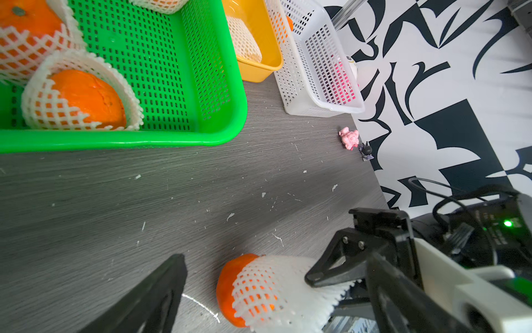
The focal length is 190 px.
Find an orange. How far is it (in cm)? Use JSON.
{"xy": [87, 93], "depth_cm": 16.7}
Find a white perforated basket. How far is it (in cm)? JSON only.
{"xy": [316, 82], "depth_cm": 60.8}
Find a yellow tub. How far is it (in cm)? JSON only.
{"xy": [250, 10], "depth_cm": 45.8}
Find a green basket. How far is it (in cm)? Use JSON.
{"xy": [172, 53], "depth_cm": 31.1}
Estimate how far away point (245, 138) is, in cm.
35.7
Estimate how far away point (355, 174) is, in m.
0.588
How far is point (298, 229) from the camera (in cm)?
36.9
